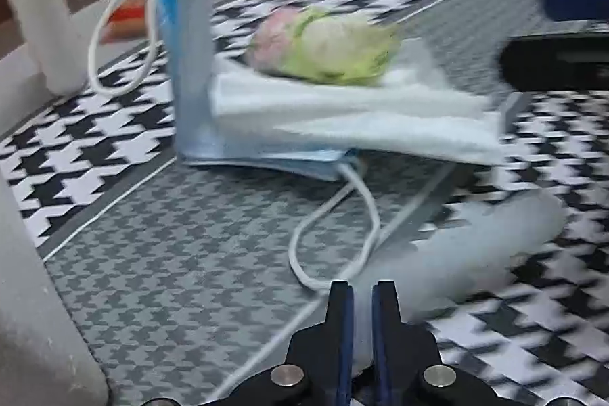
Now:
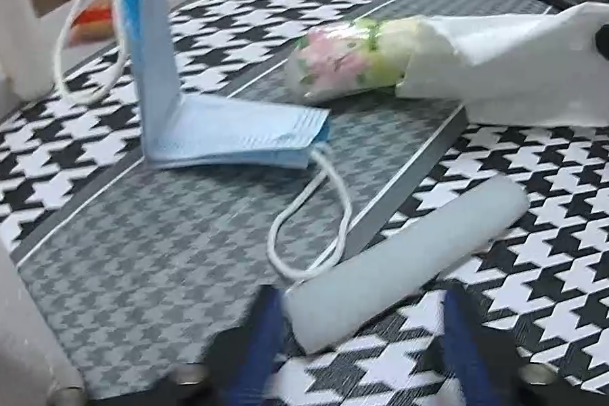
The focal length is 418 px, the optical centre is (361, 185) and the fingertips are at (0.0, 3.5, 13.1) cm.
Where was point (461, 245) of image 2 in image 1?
[495, 258]
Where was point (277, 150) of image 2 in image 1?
[308, 159]
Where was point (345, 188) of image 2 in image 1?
[373, 198]
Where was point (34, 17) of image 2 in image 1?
[67, 13]
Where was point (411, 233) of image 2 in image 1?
[442, 244]
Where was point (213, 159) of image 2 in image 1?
[246, 162]
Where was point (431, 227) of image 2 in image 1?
[464, 238]
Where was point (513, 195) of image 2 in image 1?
[547, 208]
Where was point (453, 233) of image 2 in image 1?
[486, 246]
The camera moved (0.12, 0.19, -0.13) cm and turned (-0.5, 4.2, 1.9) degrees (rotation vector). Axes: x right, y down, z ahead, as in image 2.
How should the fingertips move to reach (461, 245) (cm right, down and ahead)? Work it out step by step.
In image 1: (495, 258)
Lens distortion: small
With the camera's turn undone = (495, 258) rotated by (0.5, -4.2, -1.9) degrees = (464, 249)
Parallax in y = 249 − 245 = 4 px, too small to triangulate
Estimated depth ≈ 15.1 cm
Right of the camera = (x − centre x) × depth ÷ focal length = (461 − 361) × 15.1 ÷ 418 = 3.6 cm
Down from the camera = (y − centre y) × depth ÷ focal length = (245 − 185) × 15.1 ÷ 418 = 2.2 cm
From the fingertips = (right, down, depth) − fingertips = (3.6, 2.2, 15.1) − (0.0, 3.5, 13.1) = (3.6, -1.3, 2.0) cm
Would the fingertips close on that exact spot? no
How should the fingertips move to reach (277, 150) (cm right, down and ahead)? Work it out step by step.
In image 1: (308, 159)
Lens distortion: small
With the camera's turn undone = (308, 159) rotated by (0.5, -4.2, -1.9) degrees = (276, 157)
Parallax in y = 157 − 150 = 7 px, too small to triangulate
Estimated depth ≈ 16.2 cm
Right of the camera = (x − centre x) × depth ÷ focal length = (277 − 361) × 16.2 ÷ 418 = -3.3 cm
Down from the camera = (y − centre y) × depth ÷ focal length = (150 − 185) × 16.2 ÷ 418 = -1.4 cm
From the fingertips = (right, down, depth) − fingertips = (-3.3, -1.4, 16.2) − (0.0, 3.5, 13.1) = (-3.3, -4.9, 3.1) cm
Would the fingertips close on that exact spot? no
